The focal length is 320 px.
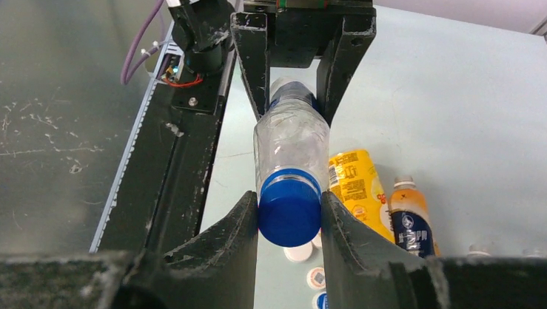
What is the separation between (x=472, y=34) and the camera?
27.74 inches

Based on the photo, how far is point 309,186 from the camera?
0.144 meters

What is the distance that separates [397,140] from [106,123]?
48.5 centimetres

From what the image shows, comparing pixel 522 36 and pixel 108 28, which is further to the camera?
pixel 522 36

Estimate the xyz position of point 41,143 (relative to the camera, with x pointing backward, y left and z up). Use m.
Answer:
(-0.490, 0.345, 0.016)

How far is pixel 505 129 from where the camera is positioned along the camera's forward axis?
58.7 cm

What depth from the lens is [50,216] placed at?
443mm

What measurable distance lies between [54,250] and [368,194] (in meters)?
0.426

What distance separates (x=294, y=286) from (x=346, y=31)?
1.147 ft

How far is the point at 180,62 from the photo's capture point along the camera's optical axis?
1.917 feet

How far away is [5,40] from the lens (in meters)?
0.572

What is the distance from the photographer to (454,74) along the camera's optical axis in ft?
2.101

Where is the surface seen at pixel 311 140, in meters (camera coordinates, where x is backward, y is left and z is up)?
(-0.187, -0.023, 0.008)

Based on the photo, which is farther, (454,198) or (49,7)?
(49,7)

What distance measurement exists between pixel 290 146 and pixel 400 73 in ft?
1.751

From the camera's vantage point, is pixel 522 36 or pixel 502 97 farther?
pixel 522 36

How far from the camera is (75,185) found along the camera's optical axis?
0.465 meters

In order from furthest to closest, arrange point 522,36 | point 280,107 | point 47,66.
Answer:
point 522,36, point 47,66, point 280,107

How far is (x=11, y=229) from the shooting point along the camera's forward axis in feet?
1.416

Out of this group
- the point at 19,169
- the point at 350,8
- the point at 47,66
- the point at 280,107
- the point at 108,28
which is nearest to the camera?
the point at 350,8

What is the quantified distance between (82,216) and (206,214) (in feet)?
0.546

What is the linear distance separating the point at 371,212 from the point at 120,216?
34.9 cm

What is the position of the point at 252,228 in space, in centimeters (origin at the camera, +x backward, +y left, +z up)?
(-12.5, 0.8, -2.9)
